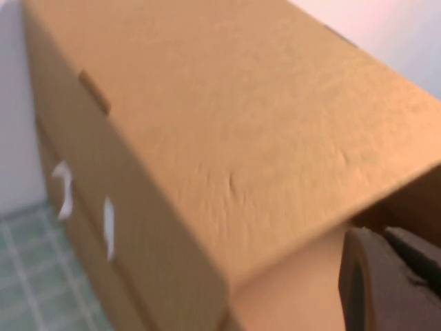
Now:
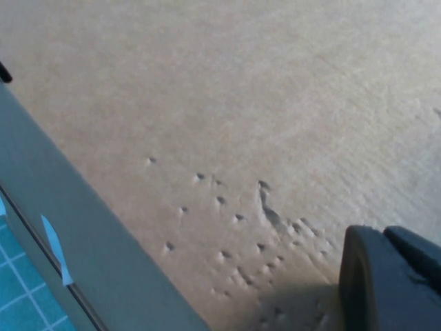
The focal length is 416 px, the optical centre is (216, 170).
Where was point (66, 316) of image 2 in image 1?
[99, 302]
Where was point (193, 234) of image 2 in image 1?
[190, 195]
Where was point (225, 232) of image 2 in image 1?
[206, 196]
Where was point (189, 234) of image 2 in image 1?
[188, 195]
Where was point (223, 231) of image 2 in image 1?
[205, 196]
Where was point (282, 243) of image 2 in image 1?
[234, 204]
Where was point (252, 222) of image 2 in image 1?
[221, 194]
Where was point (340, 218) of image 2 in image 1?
[267, 198]
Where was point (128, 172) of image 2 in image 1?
[162, 165]
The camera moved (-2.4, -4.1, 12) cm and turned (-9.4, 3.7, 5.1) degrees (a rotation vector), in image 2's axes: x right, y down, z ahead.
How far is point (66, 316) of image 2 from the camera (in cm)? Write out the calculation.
Same point in image 1: (99, 302)
Lens distortion: small
Corrected for the turn = (99, 302) rotated by (9.4, -3.7, -5.1) degrees = (84, 243)
Shift in y = 243 - 316 = -73 px
Pixels from centre = 243 - 170 = 73 px
Depth = (focal length * move down - pixels from centre * move ahead) / shift = (416 * (-4.1) - 73 * 12) / (-73) = (-1705.6 - 876) / (-73) = -2581.6 / (-73) = 35.4 cm
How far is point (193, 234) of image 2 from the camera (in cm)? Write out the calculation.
Same point in image 1: (190, 195)
Lens distortion: small
Corrected for the turn = (190, 195) rotated by (9.4, -3.7, -5.1) degrees = (162, 130)
Shift in y = 130 - 234 = -104 px
Pixels from centre = 130 - 170 = -40 px
Depth = (focal length * move down - pixels from centre * move ahead) / shift = (416 * (-4.1) - (-40) * 12) / (-104) = (-1705.6 - (-480)) / (-104) = -1225.6 / (-104) = 11.8 cm
